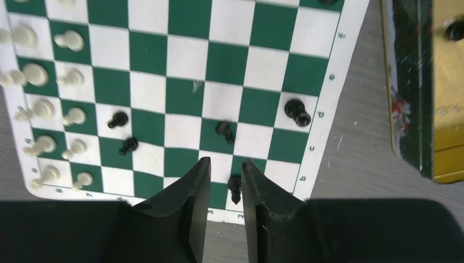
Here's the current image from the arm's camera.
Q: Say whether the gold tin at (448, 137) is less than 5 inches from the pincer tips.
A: nope
